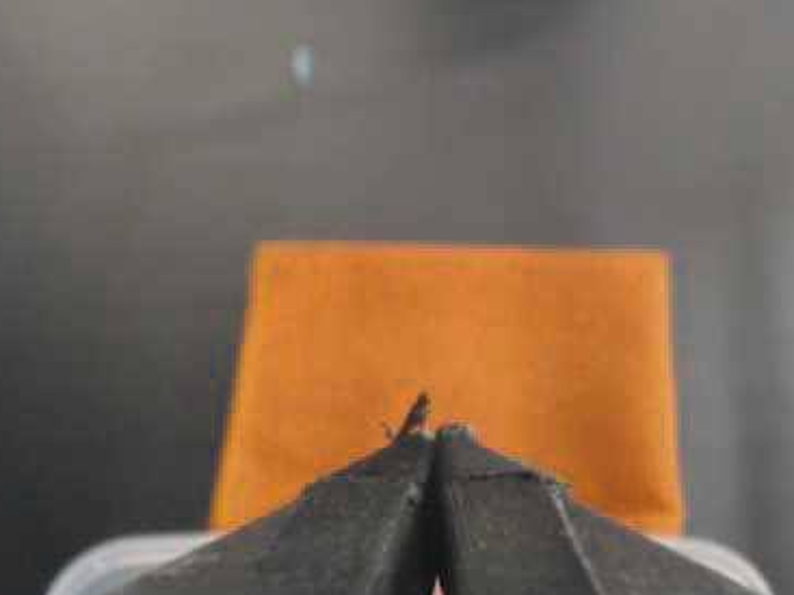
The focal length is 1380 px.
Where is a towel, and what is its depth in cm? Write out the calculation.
Position in the image: (453, 360)
Opposite edges: (234, 385), (675, 391)
Span in pixels = sqrt((675 - 234)^2 + (391 - 385)^2) = 441 px
Real span ≈ 16.4 cm
Distance from the camera = focal length * real span / span in pixels = 1380 * 16.4 / 441 = 51.3 cm
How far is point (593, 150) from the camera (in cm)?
57.1
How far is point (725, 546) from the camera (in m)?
0.473
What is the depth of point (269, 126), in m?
0.589
